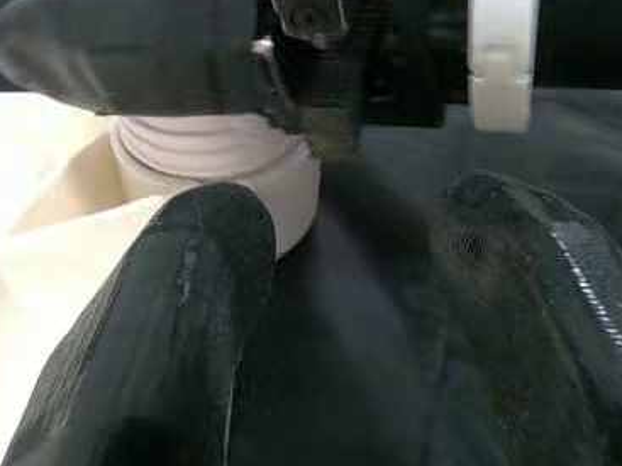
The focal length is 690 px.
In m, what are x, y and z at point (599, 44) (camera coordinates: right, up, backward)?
(0.046, 0.030, -0.107)

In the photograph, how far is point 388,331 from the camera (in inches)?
6.70

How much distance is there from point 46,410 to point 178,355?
0.041ft

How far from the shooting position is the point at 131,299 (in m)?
0.067

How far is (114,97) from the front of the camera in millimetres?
119

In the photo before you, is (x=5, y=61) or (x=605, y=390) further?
(x=5, y=61)

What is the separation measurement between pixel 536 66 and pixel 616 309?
6.2 cm

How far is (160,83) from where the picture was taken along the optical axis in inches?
4.47

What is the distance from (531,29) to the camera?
0.334ft

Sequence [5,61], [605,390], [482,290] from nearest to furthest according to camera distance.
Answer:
[605,390], [482,290], [5,61]

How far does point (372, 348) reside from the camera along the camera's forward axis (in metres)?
0.167

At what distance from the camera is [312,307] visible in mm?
174

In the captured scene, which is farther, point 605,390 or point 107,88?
point 107,88

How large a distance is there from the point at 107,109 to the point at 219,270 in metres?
0.063

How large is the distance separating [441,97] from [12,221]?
101mm

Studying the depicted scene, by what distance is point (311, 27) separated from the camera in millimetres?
105

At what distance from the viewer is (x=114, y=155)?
16.5 centimetres

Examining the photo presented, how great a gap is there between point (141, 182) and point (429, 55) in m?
0.076

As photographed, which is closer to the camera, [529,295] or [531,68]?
[529,295]

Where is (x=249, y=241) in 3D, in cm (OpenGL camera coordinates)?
(-0.8, -0.1, -9.1)

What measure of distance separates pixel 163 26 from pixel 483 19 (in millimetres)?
50

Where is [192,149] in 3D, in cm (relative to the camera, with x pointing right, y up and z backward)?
(-2.6, 1.8, -14.9)

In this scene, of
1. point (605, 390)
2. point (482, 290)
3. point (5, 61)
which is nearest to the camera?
point (605, 390)
